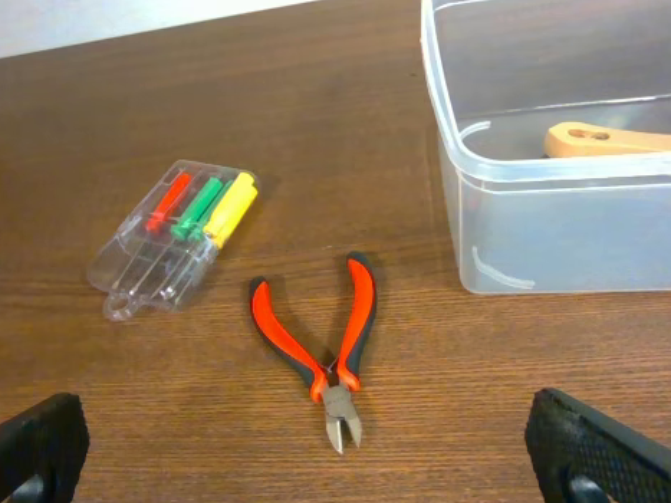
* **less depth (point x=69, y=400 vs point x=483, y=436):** point x=69, y=400
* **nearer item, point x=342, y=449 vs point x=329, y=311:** point x=342, y=449
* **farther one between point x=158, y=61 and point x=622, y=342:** point x=158, y=61
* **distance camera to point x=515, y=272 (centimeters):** 23.3
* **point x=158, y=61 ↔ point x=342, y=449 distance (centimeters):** 46.6
